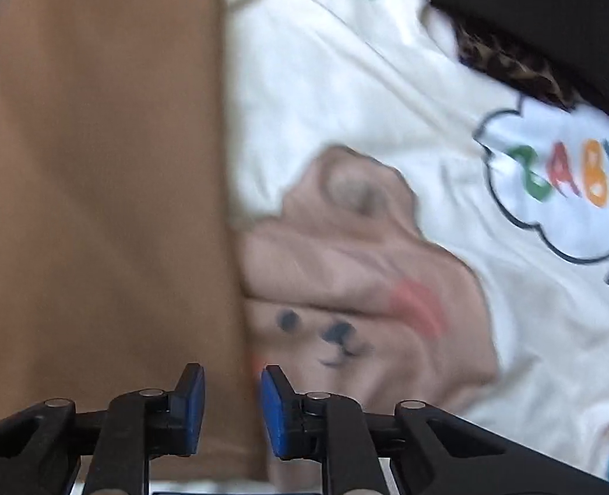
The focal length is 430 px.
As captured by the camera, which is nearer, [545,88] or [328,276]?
[328,276]

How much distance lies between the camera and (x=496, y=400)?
229 mm

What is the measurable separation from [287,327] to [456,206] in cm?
12.3

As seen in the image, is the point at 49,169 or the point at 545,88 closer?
the point at 49,169

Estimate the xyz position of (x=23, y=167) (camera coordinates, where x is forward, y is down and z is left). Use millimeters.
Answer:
(231, -54, 174)

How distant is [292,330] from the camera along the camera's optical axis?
0.23 m

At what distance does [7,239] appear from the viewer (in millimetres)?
220

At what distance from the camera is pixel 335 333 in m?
0.23

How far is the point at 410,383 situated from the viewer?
23.3 centimetres

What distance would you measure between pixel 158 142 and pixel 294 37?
0.382 feet

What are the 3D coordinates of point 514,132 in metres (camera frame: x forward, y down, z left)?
(0.267, -0.079, -0.145)

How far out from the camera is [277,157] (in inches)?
9.95

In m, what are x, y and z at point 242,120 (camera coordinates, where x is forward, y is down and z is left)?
(0.257, -0.078, 0.036)

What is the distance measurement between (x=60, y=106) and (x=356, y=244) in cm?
20.6

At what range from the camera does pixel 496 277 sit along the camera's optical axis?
0.23m

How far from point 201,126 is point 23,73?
145 mm

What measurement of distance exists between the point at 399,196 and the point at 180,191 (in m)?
0.12

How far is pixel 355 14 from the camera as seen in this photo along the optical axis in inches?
11.05

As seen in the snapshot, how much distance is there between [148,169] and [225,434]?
0.509ft

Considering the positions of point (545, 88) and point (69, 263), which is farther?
point (545, 88)

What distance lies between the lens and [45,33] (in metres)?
0.25
